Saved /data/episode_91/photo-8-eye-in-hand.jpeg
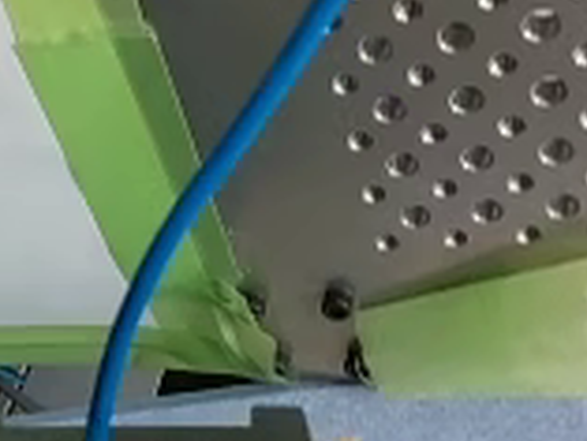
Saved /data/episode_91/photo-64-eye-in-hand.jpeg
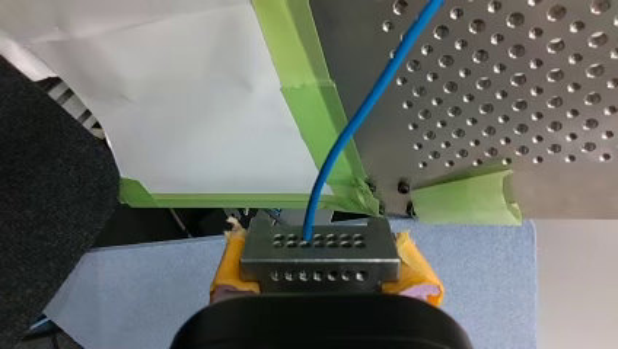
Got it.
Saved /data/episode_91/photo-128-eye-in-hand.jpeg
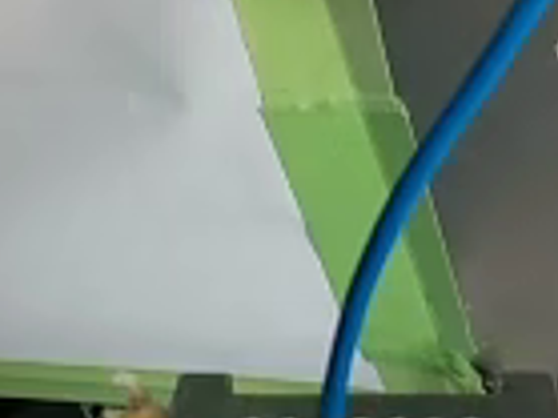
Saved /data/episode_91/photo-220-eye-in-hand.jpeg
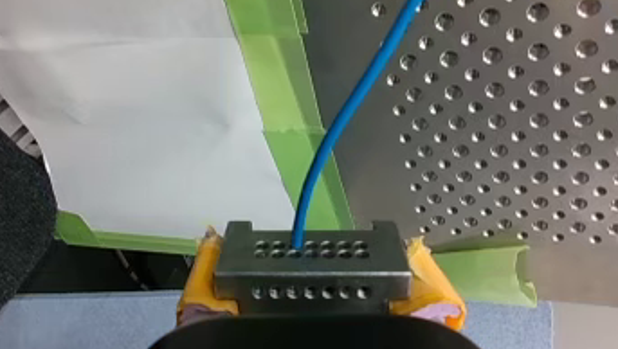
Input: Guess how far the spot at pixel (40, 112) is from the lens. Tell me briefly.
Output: Roughly 45.2 cm.
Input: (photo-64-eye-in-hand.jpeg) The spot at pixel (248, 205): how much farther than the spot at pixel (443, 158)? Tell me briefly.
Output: by 14.6 cm
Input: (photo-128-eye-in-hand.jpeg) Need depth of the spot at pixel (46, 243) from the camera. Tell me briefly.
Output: Around 43.5 cm.
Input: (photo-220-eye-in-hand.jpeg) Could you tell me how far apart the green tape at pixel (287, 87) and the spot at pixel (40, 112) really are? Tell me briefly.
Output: Around 25.2 cm, point to point.
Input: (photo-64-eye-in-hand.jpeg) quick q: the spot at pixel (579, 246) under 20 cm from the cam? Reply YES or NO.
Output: NO.
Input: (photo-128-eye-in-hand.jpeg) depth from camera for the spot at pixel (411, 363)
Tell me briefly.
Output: Around 40.2 cm.
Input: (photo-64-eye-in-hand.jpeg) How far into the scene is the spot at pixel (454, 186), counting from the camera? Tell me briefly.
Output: Somewhere near 35.1 cm.
